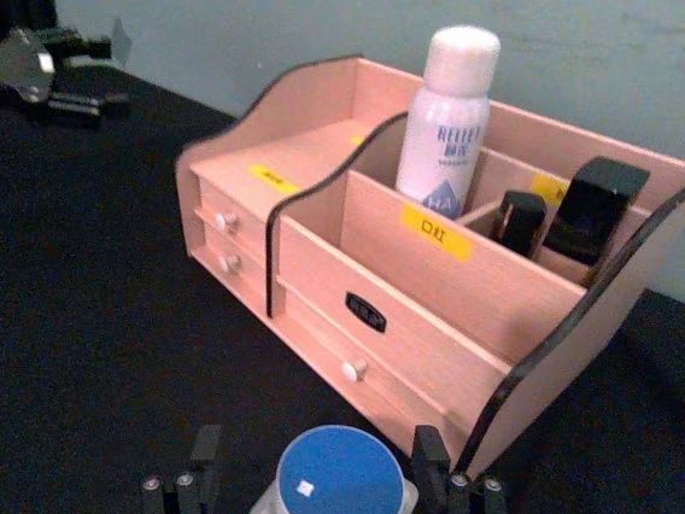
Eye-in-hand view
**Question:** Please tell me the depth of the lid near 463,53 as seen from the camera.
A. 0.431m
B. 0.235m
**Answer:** B. 0.235m

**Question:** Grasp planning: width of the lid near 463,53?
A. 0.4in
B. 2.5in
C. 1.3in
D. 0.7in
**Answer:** C. 1.3in

